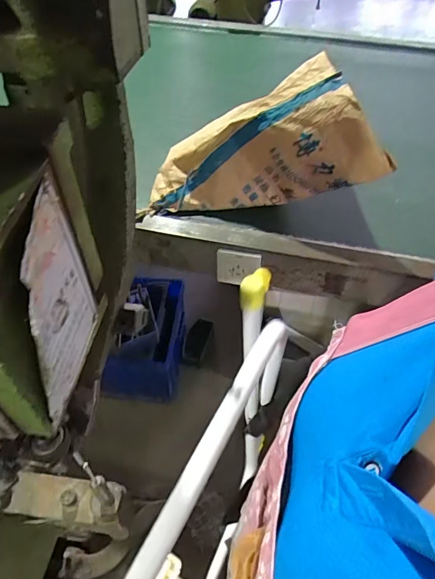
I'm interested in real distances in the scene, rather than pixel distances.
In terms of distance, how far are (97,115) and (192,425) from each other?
1476 mm

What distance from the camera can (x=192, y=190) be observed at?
3.102ft

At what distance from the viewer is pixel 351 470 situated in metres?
0.238

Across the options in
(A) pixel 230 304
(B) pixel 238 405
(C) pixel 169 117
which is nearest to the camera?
(B) pixel 238 405

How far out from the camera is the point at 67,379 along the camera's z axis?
0.791ft

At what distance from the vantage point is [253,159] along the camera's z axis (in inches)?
35.19

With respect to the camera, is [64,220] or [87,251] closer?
[64,220]

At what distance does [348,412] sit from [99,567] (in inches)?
44.59

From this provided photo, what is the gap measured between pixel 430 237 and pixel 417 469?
806 millimetres

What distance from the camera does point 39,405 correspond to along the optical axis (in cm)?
20.9

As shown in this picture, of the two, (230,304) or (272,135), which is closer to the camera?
(272,135)

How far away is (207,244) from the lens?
894 millimetres

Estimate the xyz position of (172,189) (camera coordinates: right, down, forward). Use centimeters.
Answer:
(-9.8, -21.5, 95.2)

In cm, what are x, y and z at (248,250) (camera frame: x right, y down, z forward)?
(6.2, -7.8, 87.7)

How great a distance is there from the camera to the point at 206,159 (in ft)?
3.019

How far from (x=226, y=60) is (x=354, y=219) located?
0.747 metres

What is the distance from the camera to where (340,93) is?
77.0 centimetres

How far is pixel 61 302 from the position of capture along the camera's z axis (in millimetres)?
221

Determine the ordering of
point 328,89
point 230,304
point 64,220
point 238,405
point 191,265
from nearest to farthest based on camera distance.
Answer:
point 64,220 → point 238,405 → point 328,89 → point 191,265 → point 230,304

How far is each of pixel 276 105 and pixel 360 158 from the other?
19.1 cm

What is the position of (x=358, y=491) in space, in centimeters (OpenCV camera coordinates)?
(7.4, 10.6, 23.1)

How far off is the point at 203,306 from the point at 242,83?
32.59 inches

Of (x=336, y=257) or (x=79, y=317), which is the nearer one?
(x=79, y=317)
